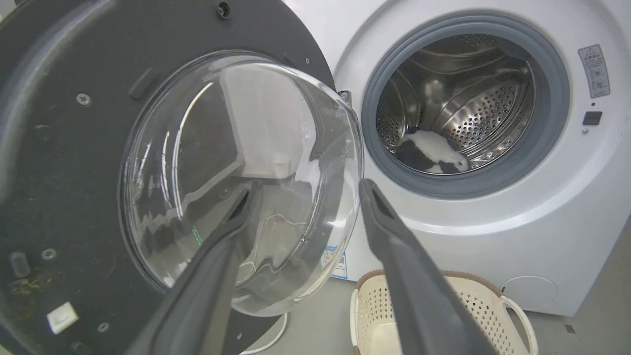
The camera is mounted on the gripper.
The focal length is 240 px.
What is the distance between the camera and point (564, 117)?
[A] 69.0 centimetres
[B] 37.2 centimetres
[C] 20.0 centimetres
[D] 10.8 centimetres
B

What is the distance between the camera and point (521, 284)?
[A] 33.7 centimetres
[B] 22.4 centimetres
[C] 50.9 centimetres
C

What is the distance between the camera and point (553, 313)?
[A] 24.8 centimetres
[B] 51.6 centimetres
[C] 12.0 centimetres
[D] 5.8 centimetres
B

What is the distance between the camera and point (172, 71)?
[A] 41.1 centimetres
[B] 10.3 centimetres
[C] 5.1 centimetres
[D] 20.5 centimetres
D

What is the distance between the camera and point (102, 120)?
[A] 6.2 centimetres
[B] 17.0 centimetres
[C] 10.3 centimetres
B

What is the distance between the camera and point (490, 206)?
[A] 67.3 centimetres
[B] 33.7 centimetres
[C] 23.9 centimetres
[D] 47.6 centimetres
D

